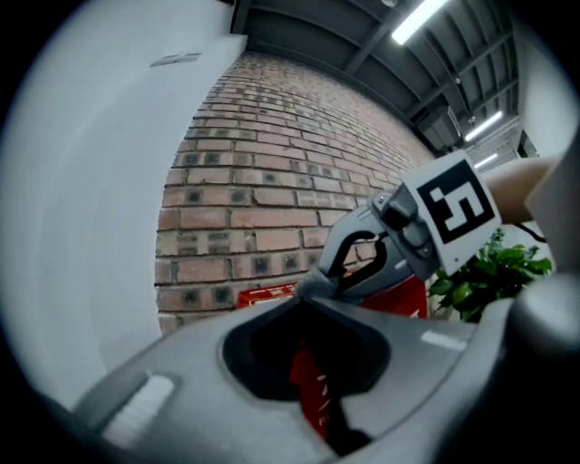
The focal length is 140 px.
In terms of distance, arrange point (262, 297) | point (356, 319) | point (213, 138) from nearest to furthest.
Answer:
point (356, 319) → point (262, 297) → point (213, 138)

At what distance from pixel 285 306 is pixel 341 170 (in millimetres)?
526

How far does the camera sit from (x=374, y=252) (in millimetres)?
442

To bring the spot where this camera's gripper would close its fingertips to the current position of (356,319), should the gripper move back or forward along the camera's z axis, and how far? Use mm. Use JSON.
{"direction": "back", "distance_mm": 48}

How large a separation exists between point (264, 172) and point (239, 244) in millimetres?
213

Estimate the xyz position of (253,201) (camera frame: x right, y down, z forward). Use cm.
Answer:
(-10.6, -7.5, 33.8)

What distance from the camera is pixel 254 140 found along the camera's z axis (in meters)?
0.39

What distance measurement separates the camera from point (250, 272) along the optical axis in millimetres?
293

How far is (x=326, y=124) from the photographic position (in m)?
0.56

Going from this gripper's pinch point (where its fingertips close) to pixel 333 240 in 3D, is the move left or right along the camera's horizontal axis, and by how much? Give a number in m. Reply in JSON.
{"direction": "right", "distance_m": 0.036}

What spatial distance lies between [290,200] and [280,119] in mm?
381

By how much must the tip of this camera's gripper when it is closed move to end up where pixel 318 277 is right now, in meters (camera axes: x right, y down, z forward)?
(0.017, -0.005, 0.025)

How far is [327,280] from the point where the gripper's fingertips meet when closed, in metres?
0.03

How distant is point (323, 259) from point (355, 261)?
11.90 inches

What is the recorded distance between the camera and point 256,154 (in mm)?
377

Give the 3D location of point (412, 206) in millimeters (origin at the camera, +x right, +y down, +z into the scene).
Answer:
(95, -20, 89)

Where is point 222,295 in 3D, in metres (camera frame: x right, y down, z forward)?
(-0.155, 0.140, 0.258)

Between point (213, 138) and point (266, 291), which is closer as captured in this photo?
point (266, 291)

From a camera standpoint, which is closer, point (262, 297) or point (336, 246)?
point (336, 246)

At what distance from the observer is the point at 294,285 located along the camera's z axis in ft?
0.91

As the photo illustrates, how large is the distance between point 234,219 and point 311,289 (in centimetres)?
25.2

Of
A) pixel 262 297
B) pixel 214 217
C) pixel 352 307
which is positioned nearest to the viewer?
pixel 352 307

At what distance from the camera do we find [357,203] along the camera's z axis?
472 millimetres

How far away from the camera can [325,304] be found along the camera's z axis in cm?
9.4

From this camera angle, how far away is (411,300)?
0.591ft

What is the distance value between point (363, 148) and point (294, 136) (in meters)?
0.41
